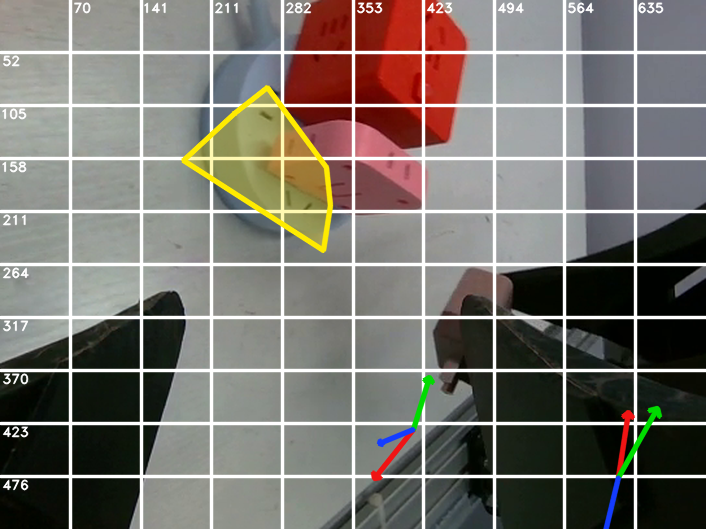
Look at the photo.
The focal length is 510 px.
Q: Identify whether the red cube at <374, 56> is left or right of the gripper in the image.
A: right
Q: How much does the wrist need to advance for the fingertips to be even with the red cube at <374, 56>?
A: 0.109 m
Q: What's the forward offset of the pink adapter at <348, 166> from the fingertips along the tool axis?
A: 0.076 m
